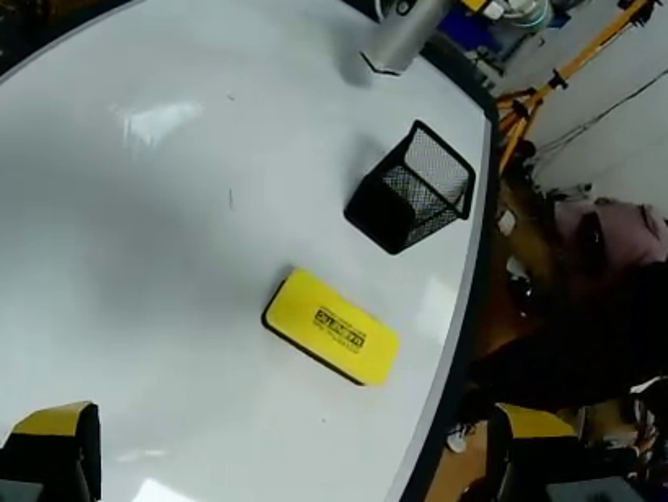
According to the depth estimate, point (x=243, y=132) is 32.1 cm from the camera.
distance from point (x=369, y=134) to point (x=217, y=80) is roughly 19.2 cm
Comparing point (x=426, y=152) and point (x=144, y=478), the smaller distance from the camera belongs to point (x=144, y=478).
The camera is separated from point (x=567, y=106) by 193.2 cm.
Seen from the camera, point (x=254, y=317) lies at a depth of 25.8 cm.
